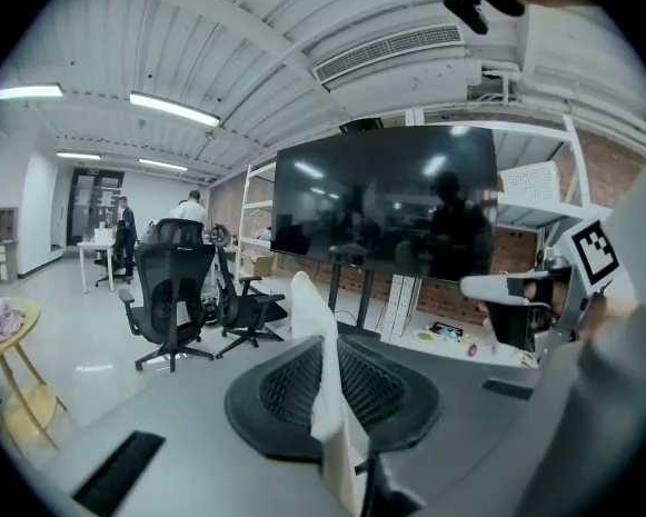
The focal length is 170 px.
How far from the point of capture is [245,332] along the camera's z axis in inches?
56.70

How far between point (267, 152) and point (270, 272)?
2.193 m

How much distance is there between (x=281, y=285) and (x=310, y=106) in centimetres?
229.7

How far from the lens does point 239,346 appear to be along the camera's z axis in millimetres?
1375

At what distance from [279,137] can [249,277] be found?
2.531 metres

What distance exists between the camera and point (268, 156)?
2.666 metres

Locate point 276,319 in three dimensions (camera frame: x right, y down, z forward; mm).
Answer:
(-392, 511, 1331)

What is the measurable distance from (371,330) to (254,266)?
133.6 centimetres

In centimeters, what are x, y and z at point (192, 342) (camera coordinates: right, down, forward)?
(-124.5, 80.5, 127.6)

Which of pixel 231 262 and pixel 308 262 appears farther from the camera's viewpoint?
pixel 231 262

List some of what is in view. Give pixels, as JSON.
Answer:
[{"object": "cushion", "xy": [317, 384]}]

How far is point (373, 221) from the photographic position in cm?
74.0

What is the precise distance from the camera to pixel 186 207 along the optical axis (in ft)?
6.300

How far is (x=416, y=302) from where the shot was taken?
129.4 centimetres

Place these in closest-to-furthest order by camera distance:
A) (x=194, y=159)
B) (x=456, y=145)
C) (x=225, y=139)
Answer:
1. (x=456, y=145)
2. (x=225, y=139)
3. (x=194, y=159)

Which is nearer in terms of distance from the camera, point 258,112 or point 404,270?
point 404,270

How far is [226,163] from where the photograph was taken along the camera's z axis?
3.747m

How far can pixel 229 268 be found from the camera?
144.07 inches
